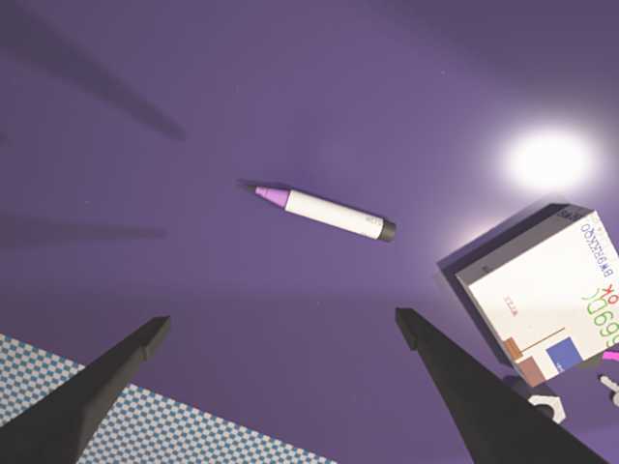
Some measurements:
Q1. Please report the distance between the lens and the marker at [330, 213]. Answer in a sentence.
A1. The estimated depth of the marker at [330, 213] from the camera is 258 millimeters.

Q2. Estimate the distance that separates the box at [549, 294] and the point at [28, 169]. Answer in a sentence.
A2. A string stretched from the box at [549, 294] to the point at [28, 169] would measure 402 millimeters.

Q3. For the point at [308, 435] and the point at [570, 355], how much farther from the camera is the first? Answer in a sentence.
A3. Seen from the camera, the point at [308, 435] lies further off than the point at [570, 355] by about 51 millimeters.

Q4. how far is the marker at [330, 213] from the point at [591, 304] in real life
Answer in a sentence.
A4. Going straight from the point at [591, 304] to the marker at [330, 213] covers 211 millimeters.

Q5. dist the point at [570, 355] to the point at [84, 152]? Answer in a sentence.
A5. The estimated distance from the point at [84, 152] to the point at [570, 355] is 405 millimeters.

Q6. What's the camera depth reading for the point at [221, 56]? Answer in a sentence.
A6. In camera coordinates, the point at [221, 56] has a depth of 244 millimeters.

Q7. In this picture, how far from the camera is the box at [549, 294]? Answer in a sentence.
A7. From where the picture was taken, the box at [549, 294] is about 266 millimeters away.

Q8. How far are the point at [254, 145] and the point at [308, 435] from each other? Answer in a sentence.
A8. The segment joining the point at [254, 145] and the point at [308, 435] has a length of 268 millimeters.

